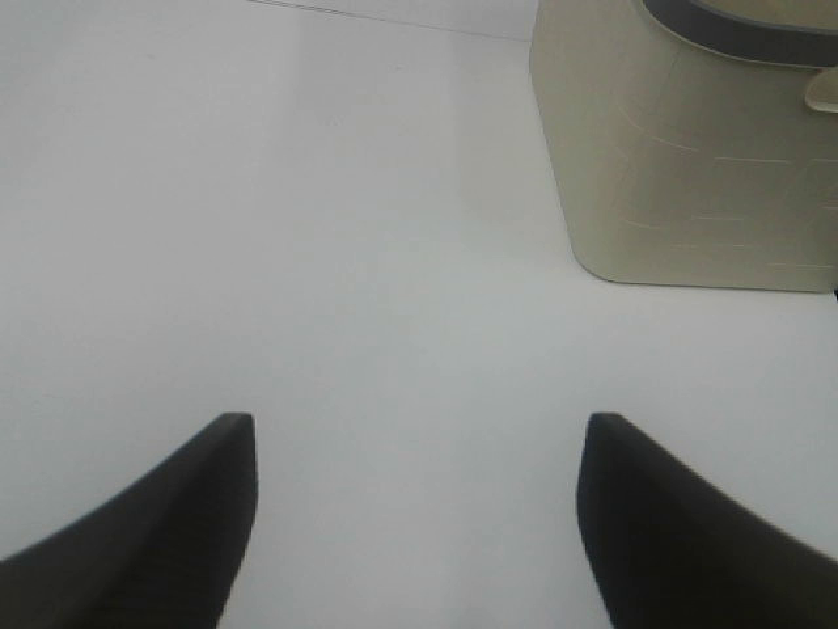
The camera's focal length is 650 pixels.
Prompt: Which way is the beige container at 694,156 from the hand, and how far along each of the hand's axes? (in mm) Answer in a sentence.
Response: Measured from the fingertips in the gripper frame, the beige container at 694,156 lies 170 mm to the right, 7 mm up and 292 mm forward.

